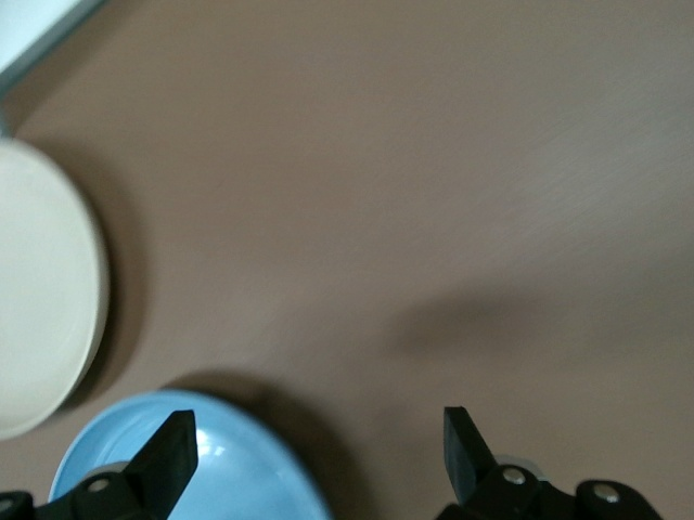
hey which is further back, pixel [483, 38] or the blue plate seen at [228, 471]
blue plate seen at [228, 471]

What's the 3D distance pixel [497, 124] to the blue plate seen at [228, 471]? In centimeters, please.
23.9

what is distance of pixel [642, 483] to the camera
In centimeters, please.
18.6

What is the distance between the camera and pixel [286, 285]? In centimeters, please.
23.6

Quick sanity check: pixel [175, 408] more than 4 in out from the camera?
Yes

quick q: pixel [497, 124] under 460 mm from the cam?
Yes

